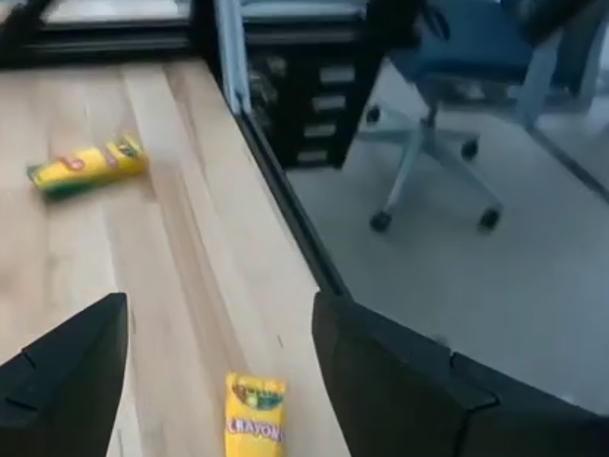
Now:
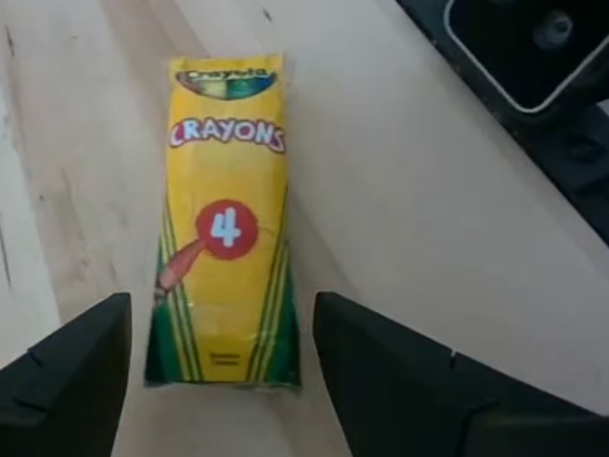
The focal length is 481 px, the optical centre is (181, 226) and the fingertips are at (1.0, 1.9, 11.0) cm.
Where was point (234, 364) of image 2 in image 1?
out of view
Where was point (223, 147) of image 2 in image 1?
[255, 439]
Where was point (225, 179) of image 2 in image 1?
out of view
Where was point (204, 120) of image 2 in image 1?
[246, 420]
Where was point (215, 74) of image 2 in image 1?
[252, 390]
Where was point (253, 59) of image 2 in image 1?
[271, 383]
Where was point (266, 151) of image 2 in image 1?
[275, 444]
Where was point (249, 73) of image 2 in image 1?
[269, 394]
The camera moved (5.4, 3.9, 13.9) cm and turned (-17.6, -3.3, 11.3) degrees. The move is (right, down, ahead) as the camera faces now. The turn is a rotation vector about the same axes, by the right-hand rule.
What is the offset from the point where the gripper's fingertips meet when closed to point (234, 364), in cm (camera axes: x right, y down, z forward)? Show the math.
Match in image 1: out of view, so can't triangulate
Depth by eye ≈ 9.7 cm
Right of the camera = (x - centre x) · depth / focal length = (234 - 181) · 9.7 / 481 = 1.1 cm
Down from the camera = (y - centre y) · depth / focal length = (364 - 226) · 9.7 / 481 = 2.8 cm
Offset = (right, down, depth) - fingertips = (1.1, 2.8, 9.7) - (1.0, 1.9, 11.0) = (0.1, 0.9, -1.3) cm
Between the fingers? yes
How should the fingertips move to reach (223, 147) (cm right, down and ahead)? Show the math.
Match in image 1: (255, 439)
Lens distortion: small
With the camera's turn undone = (255, 439) rotated by (17.6, 3.3, -11.3) degrees = (301, 262)
Shift in y = 262 - 147 = 115 px
Pixels from centre = 262 - 226 = 36 px
Depth = (focal length · move down - pixels from centre · move ahead) / shift = (481 · 3.9 - 36 · 13.9) / 115 = (1875.9 - 500.4) / 115 = 1375.5 / 115 = 12.0 cm
Right of the camera = (x - centre x) · depth / focal length = (223 - 181) · 12.0 / 481 = 1.0 cm
Down from the camera = (y - centre y) · depth / focal length = (147 - 226) · 12.0 / 481 = -2.0 cm
Offset = (right, down, depth) - fingertips = (1.0, -2.0, 12.0) - (1.0, 1.9, 11.0) = (0.0, -3.9, 1.0) cm
Between the fingers? no
